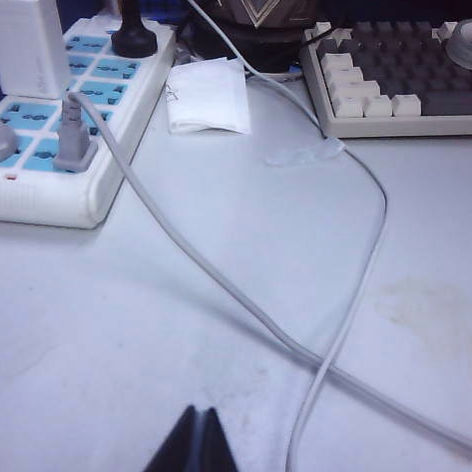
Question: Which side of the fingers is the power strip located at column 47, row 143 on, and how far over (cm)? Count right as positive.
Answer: -12.1

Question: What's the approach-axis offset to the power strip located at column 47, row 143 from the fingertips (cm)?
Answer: 22.1

